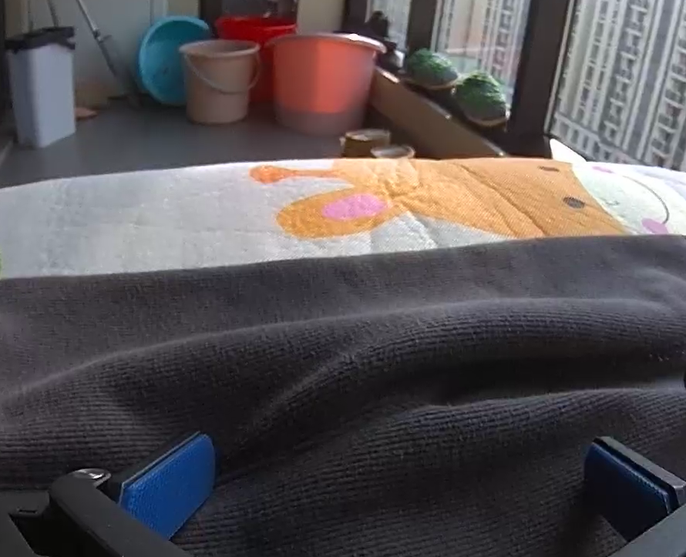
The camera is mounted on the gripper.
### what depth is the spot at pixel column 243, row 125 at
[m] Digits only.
1.94

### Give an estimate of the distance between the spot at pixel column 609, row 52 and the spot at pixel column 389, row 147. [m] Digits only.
0.61

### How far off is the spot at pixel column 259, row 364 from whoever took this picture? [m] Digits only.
0.16

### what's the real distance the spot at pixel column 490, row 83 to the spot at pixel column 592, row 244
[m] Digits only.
1.31

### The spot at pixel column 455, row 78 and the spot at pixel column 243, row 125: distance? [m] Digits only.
0.74

